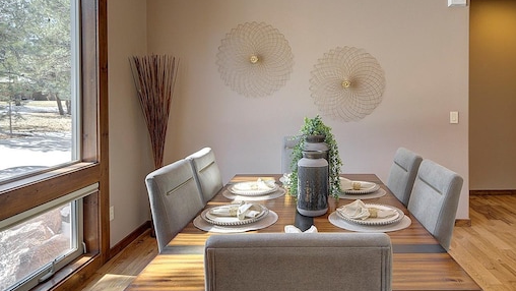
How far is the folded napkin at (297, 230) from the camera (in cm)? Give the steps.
Edge pixels: (284, 229), (317, 229)
True span ≈ 11.8 cm
Span in the image = 317 - 284 = 33 px
Focal length ≈ 340 px
Distance = focal length * true span / span in the image = 340 * 11.8 / 33 = 121.6 cm
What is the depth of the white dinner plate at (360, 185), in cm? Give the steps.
Edge pixels: (340, 187), (379, 187)
True span ≈ 21.0 cm
Span in the image = 379 - 340 = 39 px
Distance = focal length * true span / span in the image = 340 * 21.0 / 39 = 183.1 cm
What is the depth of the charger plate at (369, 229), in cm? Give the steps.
Edge pixels: (328, 220), (411, 223)
True span ≈ 32.8 cm
Span in the image = sqrt((411 - 328)^2 + (223 - 220)^2) = 83 px
Distance = focal length * true span / span in the image = 340 * 32.8 / 83 = 134.4 cm
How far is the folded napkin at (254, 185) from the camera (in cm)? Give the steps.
Edge pixels: (232, 187), (277, 186)
True span ≈ 25.4 cm
Span in the image = sqrt((277 - 232)^2 + (187 - 186)^2) = 45 px
Distance = focal length * true span / span in the image = 340 * 25.4 / 45 = 191.9 cm
